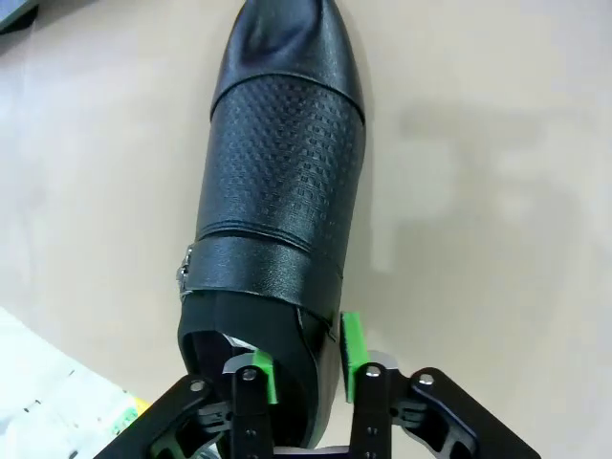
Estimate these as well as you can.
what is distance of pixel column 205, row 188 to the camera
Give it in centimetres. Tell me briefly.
From the lens, pixel column 205, row 188 is about 14.9 cm away.
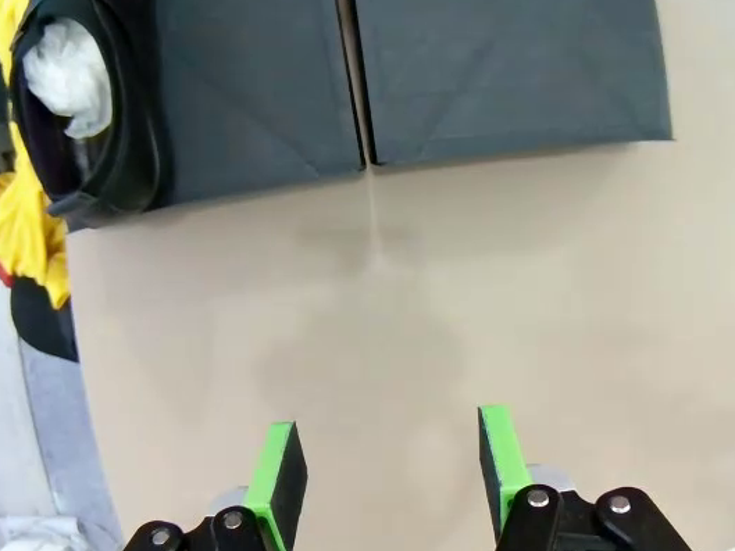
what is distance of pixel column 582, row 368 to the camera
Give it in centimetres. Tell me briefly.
From the lens, pixel column 582, row 368 is about 36.7 cm away.
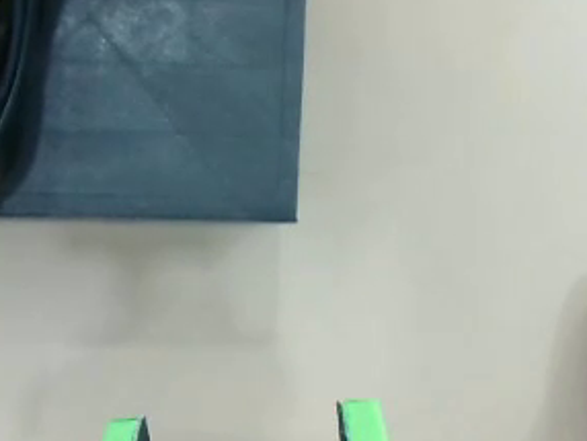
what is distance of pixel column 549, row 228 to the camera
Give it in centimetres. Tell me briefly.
From the lens, pixel column 549, row 228 is about 47.2 cm away.
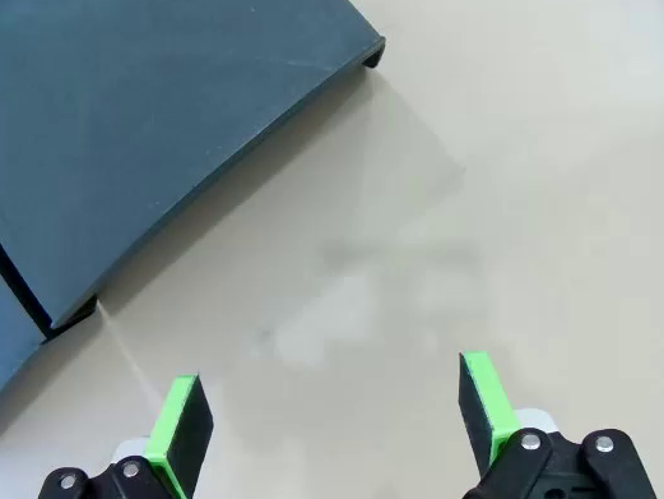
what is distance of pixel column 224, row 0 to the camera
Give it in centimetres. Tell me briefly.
From the lens, pixel column 224, row 0 is about 18.9 cm away.
